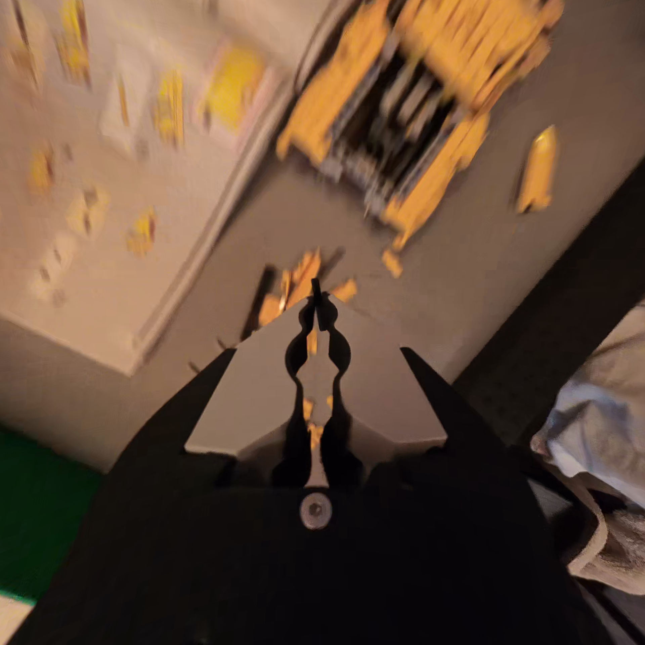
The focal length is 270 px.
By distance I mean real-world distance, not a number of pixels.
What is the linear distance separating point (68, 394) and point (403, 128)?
0.341 m

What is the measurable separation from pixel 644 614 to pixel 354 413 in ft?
7.602

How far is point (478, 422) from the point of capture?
0.071m

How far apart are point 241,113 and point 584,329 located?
0.365 meters

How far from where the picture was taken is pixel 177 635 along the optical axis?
3.7 centimetres

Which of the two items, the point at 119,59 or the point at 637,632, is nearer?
the point at 119,59

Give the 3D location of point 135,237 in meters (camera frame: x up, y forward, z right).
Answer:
(0.066, 0.210, -0.146)

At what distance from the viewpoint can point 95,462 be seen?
0.248 meters

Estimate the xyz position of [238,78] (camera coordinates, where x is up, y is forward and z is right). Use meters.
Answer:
(0.156, 0.172, -0.053)

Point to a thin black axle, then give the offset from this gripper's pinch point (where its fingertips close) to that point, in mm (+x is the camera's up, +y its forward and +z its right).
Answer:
(316, 288), offset (4, -4, -3)

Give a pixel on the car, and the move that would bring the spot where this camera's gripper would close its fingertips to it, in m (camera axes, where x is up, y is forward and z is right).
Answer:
[401, 115], offset (0.124, 0.028, 0.053)

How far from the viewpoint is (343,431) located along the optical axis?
7.8cm

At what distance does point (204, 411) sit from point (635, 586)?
72.2 cm

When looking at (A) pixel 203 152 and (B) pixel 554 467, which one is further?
(B) pixel 554 467

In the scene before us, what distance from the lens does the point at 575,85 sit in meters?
0.241

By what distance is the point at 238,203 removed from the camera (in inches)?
8.66

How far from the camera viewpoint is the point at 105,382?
9.22 inches

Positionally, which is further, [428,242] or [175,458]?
[428,242]

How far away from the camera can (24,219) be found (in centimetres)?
19.6
